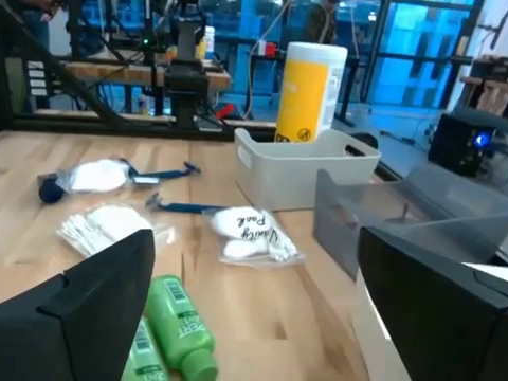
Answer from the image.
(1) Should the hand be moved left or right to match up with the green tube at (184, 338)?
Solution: left
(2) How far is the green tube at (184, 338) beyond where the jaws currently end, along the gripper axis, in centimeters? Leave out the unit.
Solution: 9.7
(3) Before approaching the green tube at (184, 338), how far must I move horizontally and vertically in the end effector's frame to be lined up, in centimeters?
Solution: 4.4 to the left, 13.0 down
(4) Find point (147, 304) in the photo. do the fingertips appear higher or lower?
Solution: higher
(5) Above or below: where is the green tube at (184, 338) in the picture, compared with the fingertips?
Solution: below
